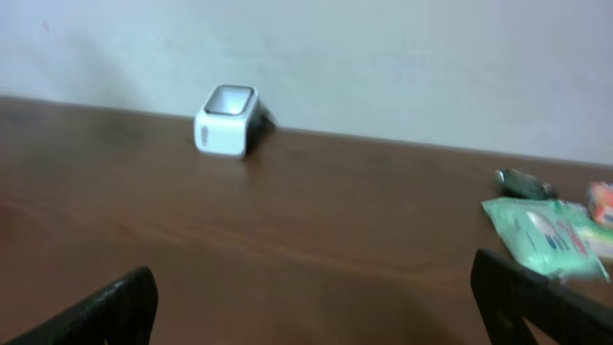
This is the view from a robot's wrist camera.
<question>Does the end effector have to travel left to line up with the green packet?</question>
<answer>Nope.</answer>
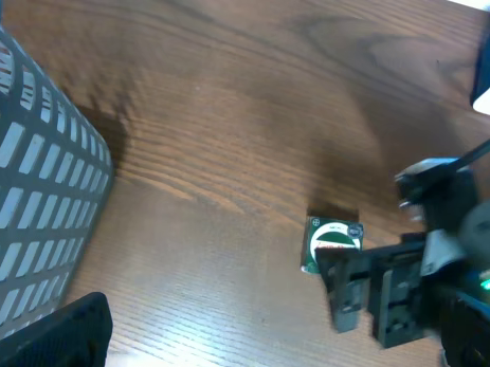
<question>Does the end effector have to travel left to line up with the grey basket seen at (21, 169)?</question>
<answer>Yep.</answer>
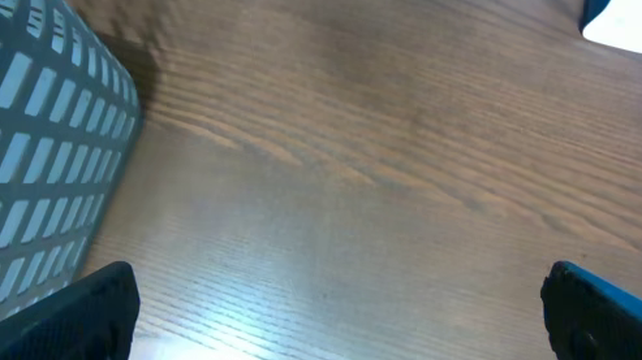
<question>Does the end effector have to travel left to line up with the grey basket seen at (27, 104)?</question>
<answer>Yep.</answer>
